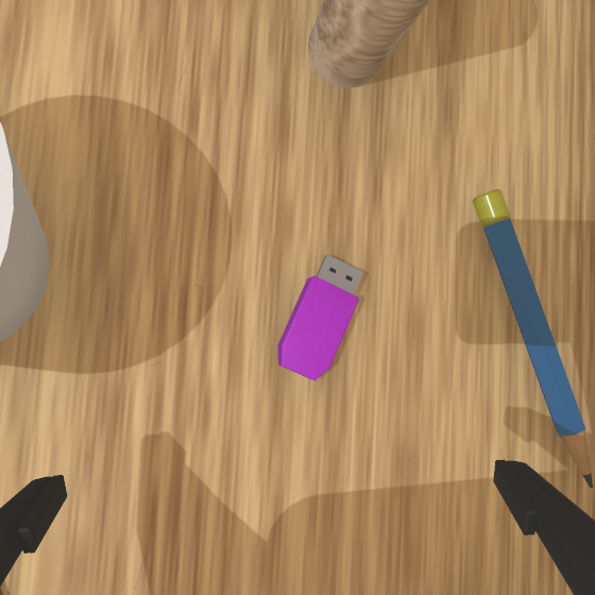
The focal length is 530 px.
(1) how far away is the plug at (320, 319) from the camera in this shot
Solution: 17cm
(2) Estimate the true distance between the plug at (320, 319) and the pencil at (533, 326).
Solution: 8cm
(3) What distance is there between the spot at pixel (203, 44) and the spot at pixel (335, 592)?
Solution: 19cm
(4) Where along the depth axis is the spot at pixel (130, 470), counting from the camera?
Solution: 17cm
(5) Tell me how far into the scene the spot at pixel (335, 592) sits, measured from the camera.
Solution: 18cm
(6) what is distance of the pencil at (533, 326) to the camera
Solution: 19cm
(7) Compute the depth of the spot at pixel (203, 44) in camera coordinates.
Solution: 18cm
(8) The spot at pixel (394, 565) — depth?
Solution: 18cm
